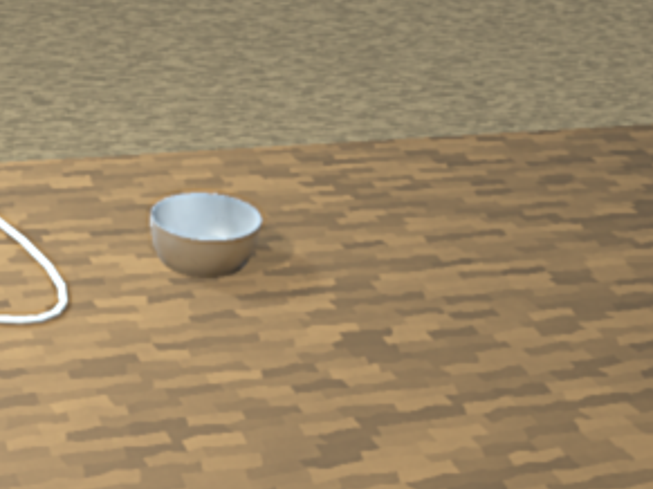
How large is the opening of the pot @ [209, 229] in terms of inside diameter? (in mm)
Approx. 101 millimeters.

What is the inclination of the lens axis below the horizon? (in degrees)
Approx. 26°.

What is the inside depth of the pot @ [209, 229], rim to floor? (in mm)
Approx. 40 millimeters.

